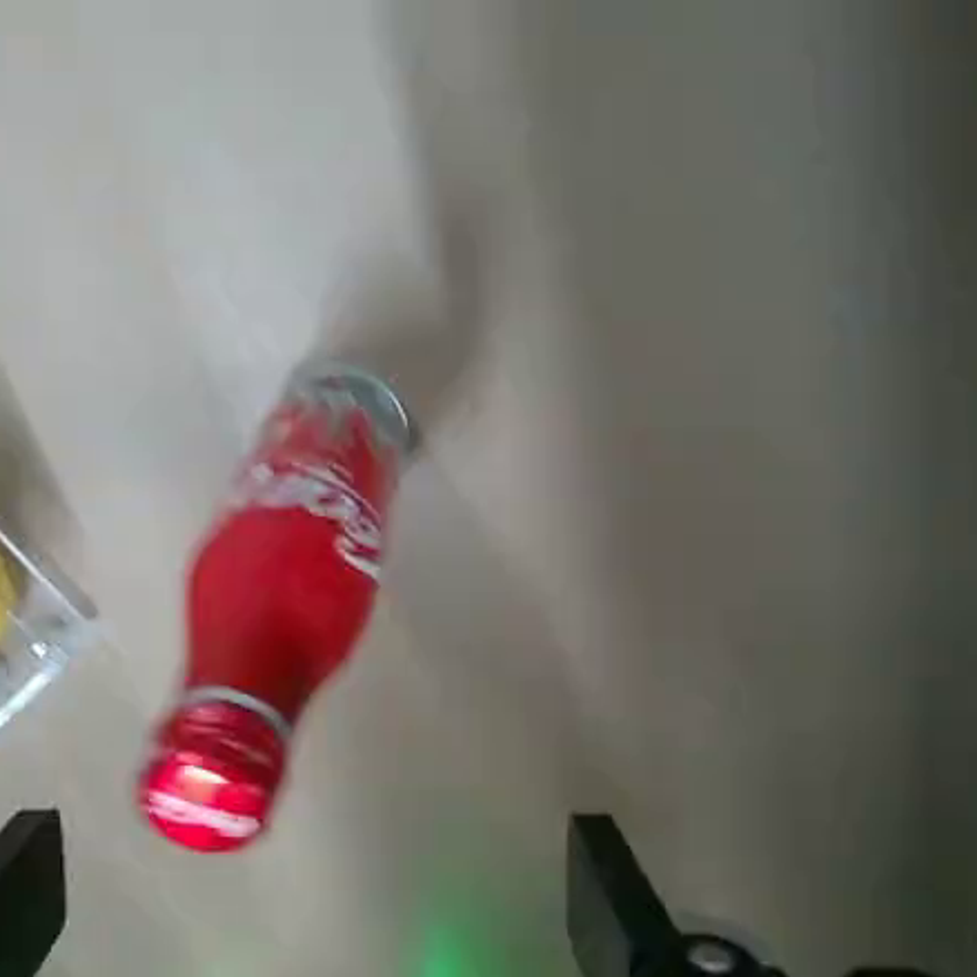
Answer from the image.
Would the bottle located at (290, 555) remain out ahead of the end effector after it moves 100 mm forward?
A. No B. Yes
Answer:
A
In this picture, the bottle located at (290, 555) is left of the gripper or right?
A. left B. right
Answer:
A
